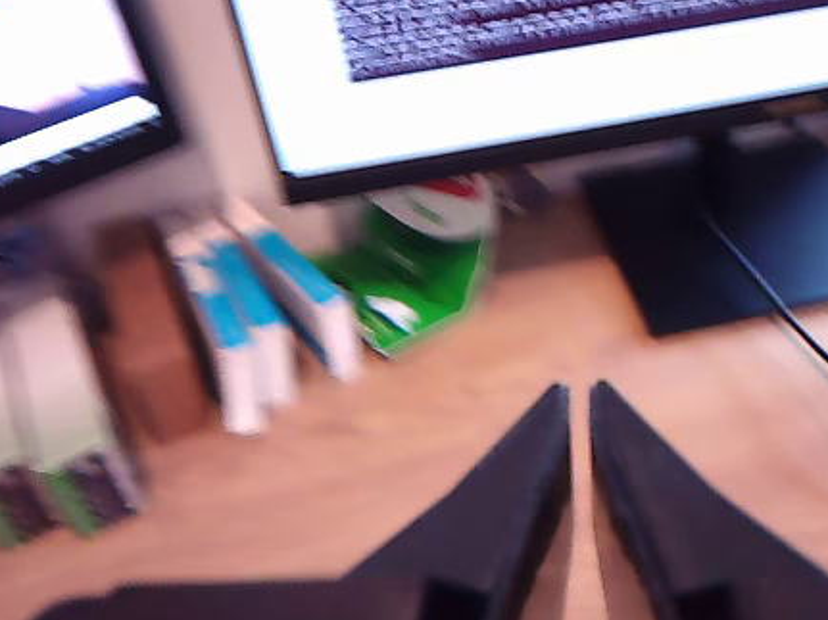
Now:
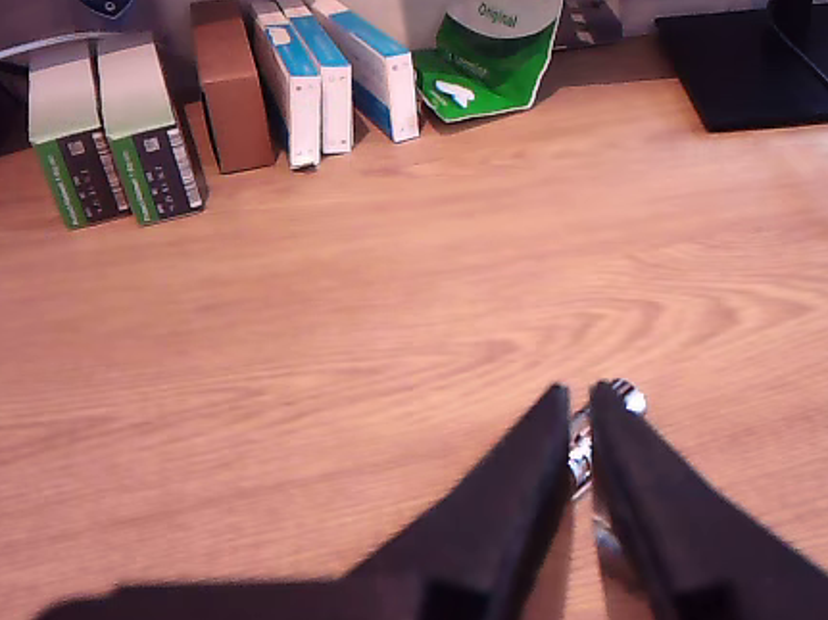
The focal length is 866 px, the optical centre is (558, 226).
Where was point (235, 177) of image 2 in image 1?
[173, 449]
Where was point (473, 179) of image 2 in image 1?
[425, 431]
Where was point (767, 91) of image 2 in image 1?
[702, 280]
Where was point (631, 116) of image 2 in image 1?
[572, 319]
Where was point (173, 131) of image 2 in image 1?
[106, 449]
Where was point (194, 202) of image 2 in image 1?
[134, 505]
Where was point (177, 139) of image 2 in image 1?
[110, 455]
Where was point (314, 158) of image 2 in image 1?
[255, 422]
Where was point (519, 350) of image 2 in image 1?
out of view
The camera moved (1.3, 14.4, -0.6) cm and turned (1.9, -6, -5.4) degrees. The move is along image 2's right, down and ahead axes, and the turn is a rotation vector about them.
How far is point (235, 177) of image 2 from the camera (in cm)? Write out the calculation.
Same point in image 1: (173, 449)
Lens distortion: small
With the camera's turn undone = (173, 449) rotated by (-1.9, 6, 5.4) degrees = (255, 438)
Parallax in y = 438 - 177 = 261 px
Pixels from centre = 438 - 226 = 212 px
Depth = (focal length * move down - pixels from centre * move ahead) / parallax = (866 * 14.4 - 212 * (-0.6)) / 261 = (12470.4 - (-127.2)) / 261 = 12597.6 / 261 = 48.3 cm
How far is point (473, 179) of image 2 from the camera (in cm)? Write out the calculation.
Same point in image 1: (425, 431)
Lens distortion: small
With the camera's turn undone = (425, 431) rotated by (-1.9, 6, 5.4) degrees = (496, 450)
Parallax in y = 450 - 179 = 271 px
Pixels from centre = 450 - 226 = 224 px
Depth = (focal length * move down - pixels from centre * move ahead) / parallax = (866 * 14.4 - 224 * (-0.6)) / 271 = (12470.4 - (-134.4)) / 271 = 12604.8 / 271 = 46.5 cm
